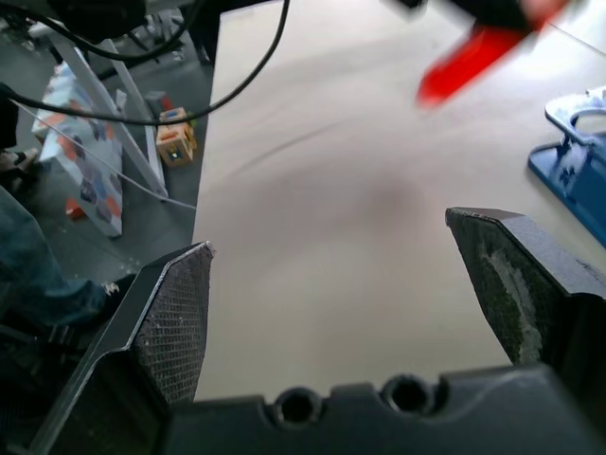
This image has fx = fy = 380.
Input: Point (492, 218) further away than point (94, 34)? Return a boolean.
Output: False
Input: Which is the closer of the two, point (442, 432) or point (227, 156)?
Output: Point (442, 432)
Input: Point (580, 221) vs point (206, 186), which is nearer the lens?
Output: Point (580, 221)
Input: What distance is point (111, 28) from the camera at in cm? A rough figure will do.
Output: 26 cm
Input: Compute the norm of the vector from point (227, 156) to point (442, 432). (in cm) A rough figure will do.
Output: 31 cm
